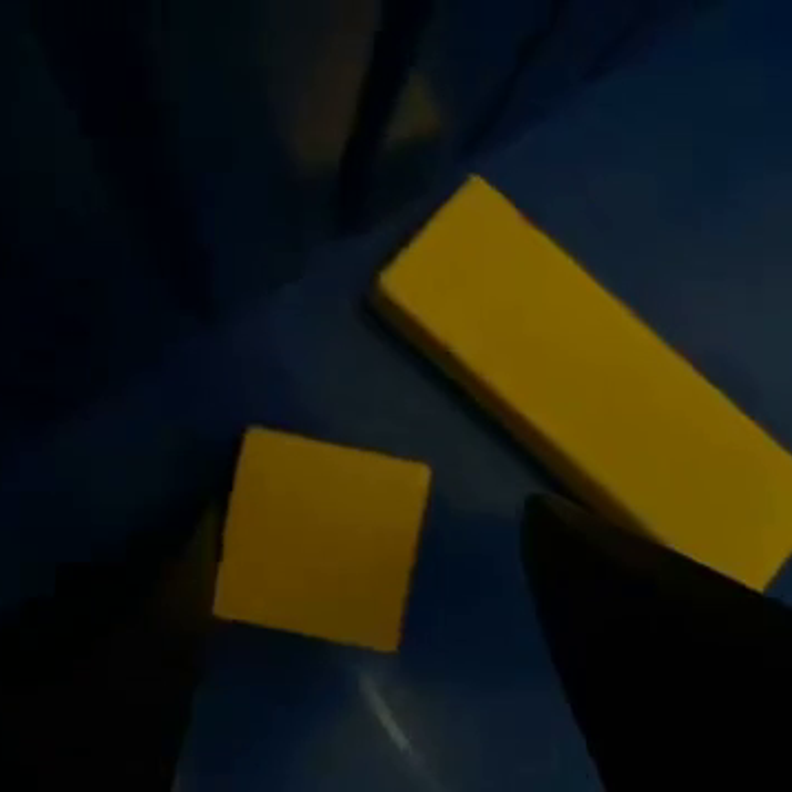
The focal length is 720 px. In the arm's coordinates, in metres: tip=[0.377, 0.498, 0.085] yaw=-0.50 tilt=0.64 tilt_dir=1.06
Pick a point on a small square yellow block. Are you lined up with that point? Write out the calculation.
Small square yellow block: at (321, 538)
Spot straight below the gripper: (374, 525)
Error right in the picture ~ -0.008 m
Error up in the picture ~ -0.002 m
Picture right, in the arm's axes = (cos(yaw), sin(yaw)) = (cos(-0.50), sin(-0.50)) = (0.878, -0.479)
Picture up, in the arm's axes = (-sin(yaw), cos(yaw)) = (0.479, 0.878)
Move = error right * picture right + error up * picture up = -0.008 * (0.878, -0.479) + (-0.002) * (0.479, 0.878) = (-0.008, 0.002) m
Target = tip + move = (0.377, 0.498) + (-0.008, 0.002) = (0.369, 0.500) m
Distance to move = sqrt((-0.008)**2 + 0.002**2) = 0.008 m
Lined up (within 0.02 m)? 0.008 < 0.02, so yes
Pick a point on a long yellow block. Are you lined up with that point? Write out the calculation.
Long yellow block: at (602, 381)
Spot straight below the gripper: (374, 525)
Error right in the picture ~ 0.042 m
Error up in the picture ~ 0.026 m
Picture right, in the arm's axes = (cos(yaw), sin(yaw)) = (cos(-0.50), sin(-0.50)) = (0.878, -0.479)
Picture up, in the arm's axes = (-sin(yaw), cos(yaw)) = (0.479, 0.878)
Move = error right * picture right + error up * picture up = 0.042 * (0.878, -0.479) + 0.026 * (0.479, 0.878) = (0.049, 0.003) m
Target = tip + move = (0.377, 0.498) + (0.049, 0.003) = (0.426, 0.501) m
Distance to move = sqrt(0.049**2 + 0.003**2) = 0.049 m
Lined up (within 0.02 m)? 0.049 >= 0.02, so no
